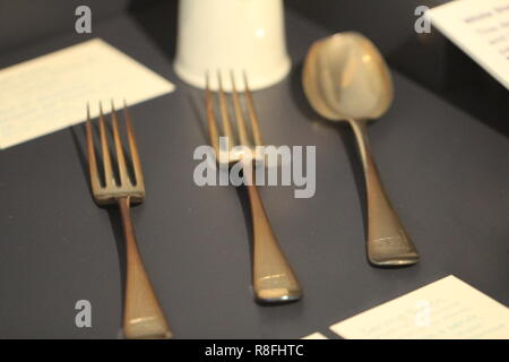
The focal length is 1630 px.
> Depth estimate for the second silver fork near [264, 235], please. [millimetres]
Looks like 971 mm.
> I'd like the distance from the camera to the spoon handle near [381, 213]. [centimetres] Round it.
Around 99 cm.
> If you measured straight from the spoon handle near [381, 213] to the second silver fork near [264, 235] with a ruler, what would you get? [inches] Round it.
Approximately 3 in.
